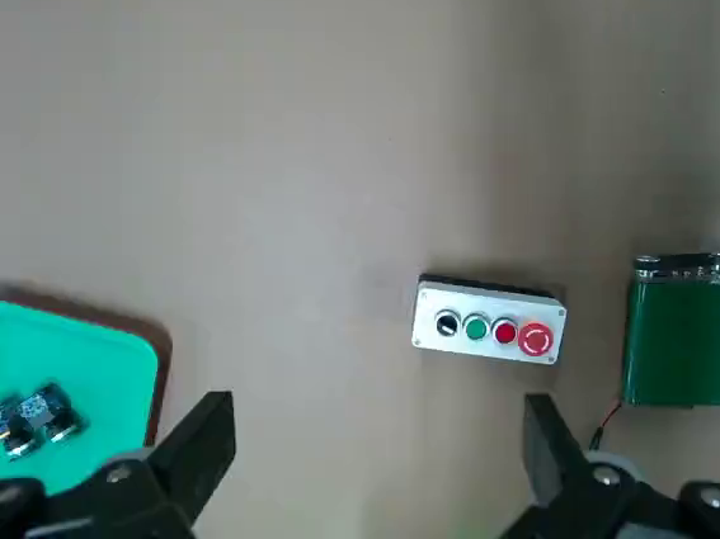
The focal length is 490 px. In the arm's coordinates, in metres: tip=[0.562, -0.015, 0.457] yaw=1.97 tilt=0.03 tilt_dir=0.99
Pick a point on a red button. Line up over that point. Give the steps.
Red button: at (535, 335)
Where the gripper would land: (401, 225)
Offset right in the picture: about 0.149 m
Offset up in the picture: about -0.115 m
Picture right, in the arm's axes = (cos(yaw), sin(yaw)) = (cos(1.97), sin(1.97)) = (-0.389, 0.921)
Picture up, in the arm's axes = (-sin(yaw), cos(yaw)) = (-0.921, -0.389)
Move = offset right * picture right + offset up * picture up = 0.149 * (-0.389, 0.921) + (-0.115) * (-0.921, -0.389) = (0.048, 0.182) m
Goal = tip + move = (0.562, -0.015) + (0.048, 0.182) = (0.610, 0.167) m
Length of the move = sqrt(0.048^2 + 0.182^2) = 0.188 m
Already lined up (within 0.02 m)? 0.188 >= 0.02, so no
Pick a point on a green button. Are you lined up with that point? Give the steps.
Green button: at (475, 326)
Where the gripper would land: (401, 225)
Offset right in the picture: about 0.083 m
Offset up in the picture: about -0.106 m
Picture right, in the arm's axes = (cos(yaw), sin(yaw)) = (cos(1.97), sin(1.97)) = (-0.389, 0.921)
Picture up, in the arm's axes = (-sin(yaw), cos(yaw)) = (-0.921, -0.389)
Move = offset right * picture right + offset up * picture up = 0.083 * (-0.389, 0.921) + (-0.106) * (-0.921, -0.389) = (0.065, 0.118) m
Goal = tip + move = (0.562, -0.015) + (0.065, 0.118) = (0.627, 0.103) m
Length of the move = sqrt(0.065^2 + 0.118^2) = 0.135 m
Lined up (within 0.02 m)? 0.135 >= 0.02, so no
